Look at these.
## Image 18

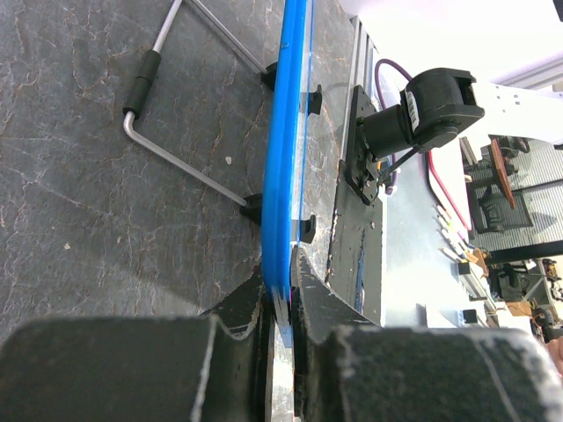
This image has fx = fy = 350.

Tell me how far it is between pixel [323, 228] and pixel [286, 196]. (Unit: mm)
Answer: 294 mm.
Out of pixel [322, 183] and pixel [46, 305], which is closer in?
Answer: Pixel [46, 305].
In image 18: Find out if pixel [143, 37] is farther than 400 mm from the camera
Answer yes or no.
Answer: No.
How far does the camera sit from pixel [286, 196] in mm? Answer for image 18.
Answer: 77 mm.
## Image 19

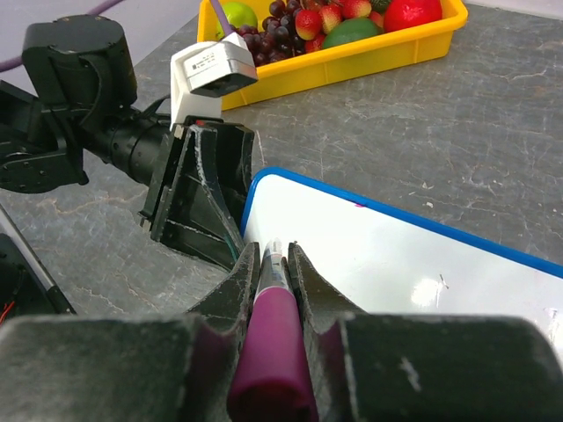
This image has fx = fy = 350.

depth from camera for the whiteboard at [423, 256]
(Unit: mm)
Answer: 215 mm.
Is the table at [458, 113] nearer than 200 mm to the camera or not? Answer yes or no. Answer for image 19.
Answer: No.
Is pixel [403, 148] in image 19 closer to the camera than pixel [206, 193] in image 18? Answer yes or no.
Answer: No.
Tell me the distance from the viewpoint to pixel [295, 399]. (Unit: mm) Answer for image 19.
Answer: 61 mm.
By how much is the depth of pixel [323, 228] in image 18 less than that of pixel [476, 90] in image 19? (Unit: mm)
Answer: 75 mm.
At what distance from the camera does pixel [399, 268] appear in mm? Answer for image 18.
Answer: 511 mm.
